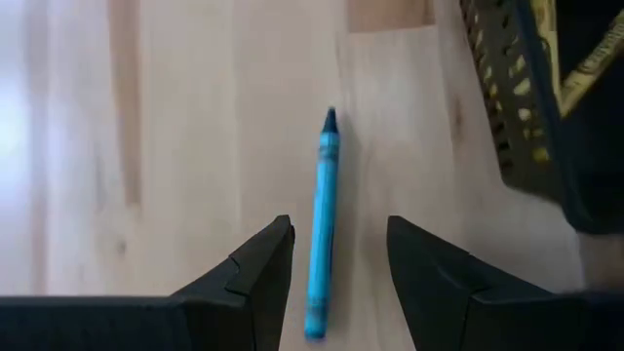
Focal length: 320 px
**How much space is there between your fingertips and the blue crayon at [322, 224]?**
1.5 cm

